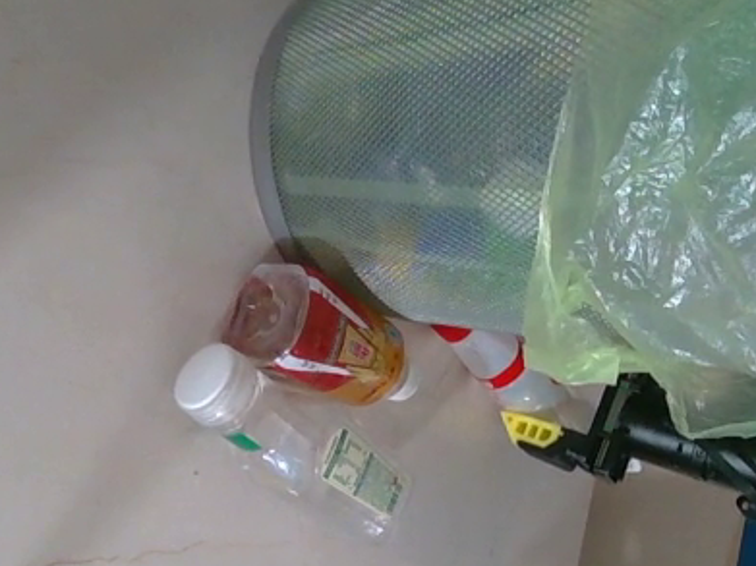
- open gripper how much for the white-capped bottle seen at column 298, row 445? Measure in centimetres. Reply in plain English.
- Measured across, the white-capped bottle seen at column 298, row 445 comes to 4.9 cm.
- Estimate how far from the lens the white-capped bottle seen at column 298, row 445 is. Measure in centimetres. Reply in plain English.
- The camera sees the white-capped bottle seen at column 298, row 445 at a depth of 40.5 cm.
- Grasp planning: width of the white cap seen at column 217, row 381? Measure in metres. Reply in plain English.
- The true width of the white cap seen at column 217, row 381 is 0.039 m.
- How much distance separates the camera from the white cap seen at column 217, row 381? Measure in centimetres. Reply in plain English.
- Measured from the camera, the white cap seen at column 217, row 381 is 37.1 cm away.
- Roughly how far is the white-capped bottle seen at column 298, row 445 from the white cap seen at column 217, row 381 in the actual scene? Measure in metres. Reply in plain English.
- The distance separating the white-capped bottle seen at column 298, row 445 and the white cap seen at column 217, row 381 is roughly 0.063 m.
